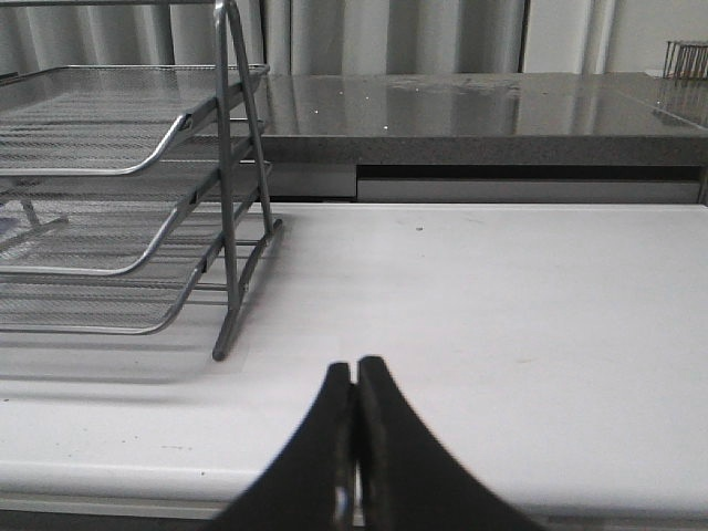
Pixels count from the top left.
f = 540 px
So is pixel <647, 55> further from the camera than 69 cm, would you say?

yep

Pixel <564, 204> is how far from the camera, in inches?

roughly 29.2 in

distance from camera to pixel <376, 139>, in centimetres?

roughly 70.7 cm

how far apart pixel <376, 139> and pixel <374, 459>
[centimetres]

roughly 65.3 cm

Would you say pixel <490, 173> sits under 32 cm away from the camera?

nope

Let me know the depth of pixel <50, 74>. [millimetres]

roughly 631 mm

